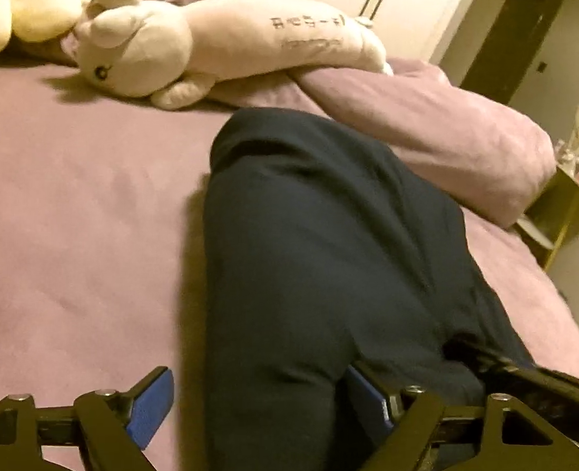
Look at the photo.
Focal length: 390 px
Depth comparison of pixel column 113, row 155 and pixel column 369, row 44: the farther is pixel column 369, row 44.
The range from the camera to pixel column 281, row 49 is 61.7 centimetres.
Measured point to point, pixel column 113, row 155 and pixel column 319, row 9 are 49.6 centimetres apart.
